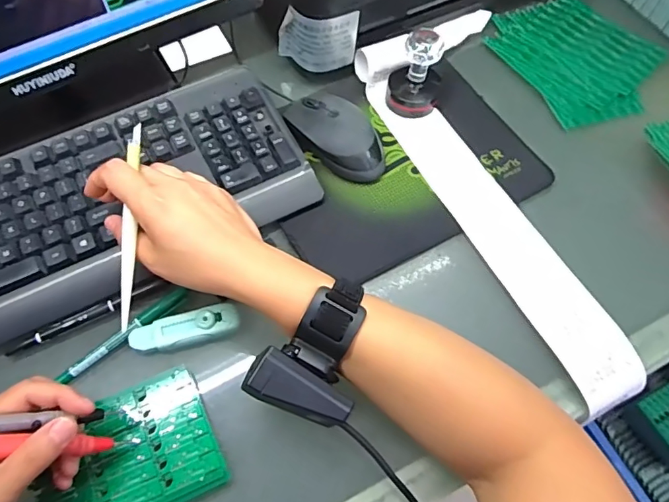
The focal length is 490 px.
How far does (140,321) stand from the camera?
1.260ft

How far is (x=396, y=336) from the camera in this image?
0.32 m

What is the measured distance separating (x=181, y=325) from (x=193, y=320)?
1.0 centimetres

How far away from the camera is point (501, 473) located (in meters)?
0.30

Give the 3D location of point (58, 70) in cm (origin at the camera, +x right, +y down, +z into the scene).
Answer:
(-24.7, -16.1, 41.8)

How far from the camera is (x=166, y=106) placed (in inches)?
17.82

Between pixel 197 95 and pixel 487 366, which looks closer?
pixel 487 366

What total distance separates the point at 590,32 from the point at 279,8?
13.64 inches

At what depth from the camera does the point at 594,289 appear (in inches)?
17.06

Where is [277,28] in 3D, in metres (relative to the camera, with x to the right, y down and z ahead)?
(-0.060, -0.227, 0.499)

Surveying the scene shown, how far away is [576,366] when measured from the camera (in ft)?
1.29

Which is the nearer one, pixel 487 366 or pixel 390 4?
pixel 487 366

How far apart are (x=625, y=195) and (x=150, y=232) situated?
0.42 meters

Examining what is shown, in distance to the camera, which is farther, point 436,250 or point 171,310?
point 436,250

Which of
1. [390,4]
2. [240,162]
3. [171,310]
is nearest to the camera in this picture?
[171,310]

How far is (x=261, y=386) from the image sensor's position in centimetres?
30.9

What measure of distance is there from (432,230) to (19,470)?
36.1 centimetres

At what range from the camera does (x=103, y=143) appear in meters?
0.43

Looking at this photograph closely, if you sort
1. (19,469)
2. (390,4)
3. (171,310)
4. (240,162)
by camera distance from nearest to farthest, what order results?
(19,469) → (171,310) → (240,162) → (390,4)

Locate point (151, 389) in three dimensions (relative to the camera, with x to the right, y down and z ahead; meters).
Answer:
(-0.143, 0.108, 0.364)

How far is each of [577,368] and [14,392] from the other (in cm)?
40.3

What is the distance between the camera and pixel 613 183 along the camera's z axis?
473 mm

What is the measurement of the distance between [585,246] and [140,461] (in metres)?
0.41
